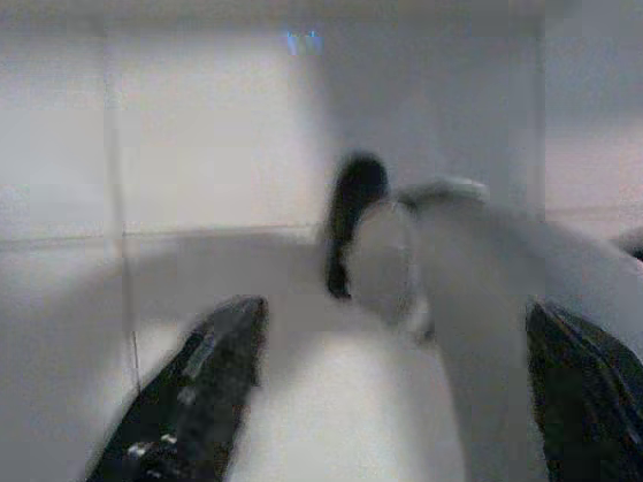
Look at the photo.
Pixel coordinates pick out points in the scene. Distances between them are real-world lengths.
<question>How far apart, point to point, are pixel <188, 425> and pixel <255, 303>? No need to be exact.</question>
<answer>0.04 m</answer>
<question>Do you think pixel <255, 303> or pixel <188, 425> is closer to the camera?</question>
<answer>Pixel <188, 425></answer>
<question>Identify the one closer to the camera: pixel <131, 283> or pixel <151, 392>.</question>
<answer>Pixel <151, 392></answer>
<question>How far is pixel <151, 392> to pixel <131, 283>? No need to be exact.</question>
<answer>0.55 m</answer>
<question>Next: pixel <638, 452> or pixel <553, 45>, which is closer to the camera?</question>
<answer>Pixel <638, 452></answer>
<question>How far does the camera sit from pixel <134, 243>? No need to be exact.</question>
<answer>0.58 m</answer>
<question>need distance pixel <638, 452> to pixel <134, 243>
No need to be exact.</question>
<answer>0.58 m</answer>
